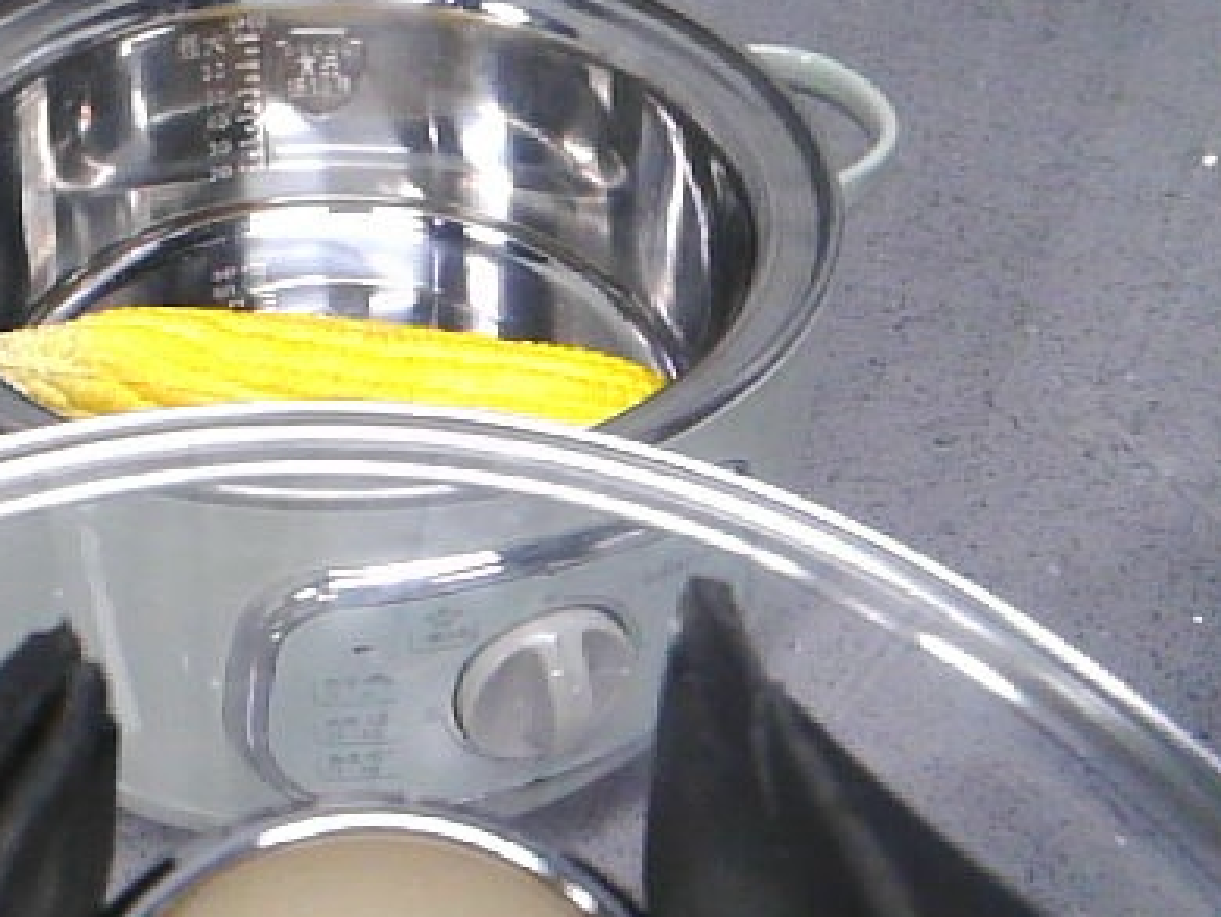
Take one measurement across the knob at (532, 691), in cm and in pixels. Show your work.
Real span ≈ 3.9 cm
Edges: (460, 728), (631, 643)
Apparent span = √((631 − 460)² + (728 − 643)²) = 191 px
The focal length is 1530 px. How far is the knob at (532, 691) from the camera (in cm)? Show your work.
Depth = focal length × real span ÷ apparent span = 1530 × 3.9 ÷ 191 = 31.2 cm
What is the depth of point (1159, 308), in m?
0.552
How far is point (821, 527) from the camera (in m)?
0.176
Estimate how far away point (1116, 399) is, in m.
0.513
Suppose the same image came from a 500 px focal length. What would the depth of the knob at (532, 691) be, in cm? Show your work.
Depth = focal length × real span ÷ apparent span = 500 × 3.9 ÷ 191 = 10.2 cm
